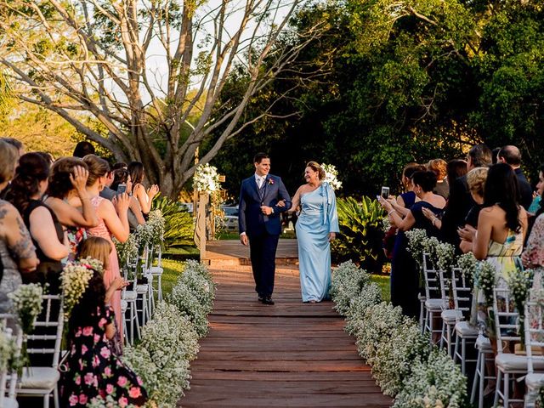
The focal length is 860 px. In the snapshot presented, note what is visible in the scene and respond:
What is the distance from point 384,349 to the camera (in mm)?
7602

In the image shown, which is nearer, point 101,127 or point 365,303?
point 365,303

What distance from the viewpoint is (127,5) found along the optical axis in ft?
74.8

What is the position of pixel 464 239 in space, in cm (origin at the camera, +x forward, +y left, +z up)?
(707, -158, -29)

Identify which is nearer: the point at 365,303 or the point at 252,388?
the point at 252,388

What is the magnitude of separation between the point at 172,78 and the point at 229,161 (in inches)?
386

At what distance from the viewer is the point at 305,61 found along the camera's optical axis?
29359 mm

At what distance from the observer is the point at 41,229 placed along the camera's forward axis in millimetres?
5270

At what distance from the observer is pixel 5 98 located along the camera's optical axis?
18328mm

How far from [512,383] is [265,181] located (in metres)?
6.44

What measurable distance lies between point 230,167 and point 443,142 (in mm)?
9353

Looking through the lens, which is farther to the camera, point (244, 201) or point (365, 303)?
point (244, 201)

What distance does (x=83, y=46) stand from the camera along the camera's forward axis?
22.5 metres

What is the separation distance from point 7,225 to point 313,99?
2439 cm

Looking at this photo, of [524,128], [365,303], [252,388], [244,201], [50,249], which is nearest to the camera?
[50,249]

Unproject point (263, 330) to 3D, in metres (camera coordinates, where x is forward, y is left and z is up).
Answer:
(10.31, 0.10, -1.51)

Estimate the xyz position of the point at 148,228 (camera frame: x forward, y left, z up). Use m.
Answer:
(8.80, 1.26, -0.25)

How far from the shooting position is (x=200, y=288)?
11312 millimetres

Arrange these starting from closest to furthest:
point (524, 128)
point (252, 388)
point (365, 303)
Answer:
point (252, 388)
point (365, 303)
point (524, 128)

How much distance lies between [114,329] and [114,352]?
28cm

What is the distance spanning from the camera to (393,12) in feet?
80.8

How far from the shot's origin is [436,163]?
9.45 meters

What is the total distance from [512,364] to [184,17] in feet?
67.8
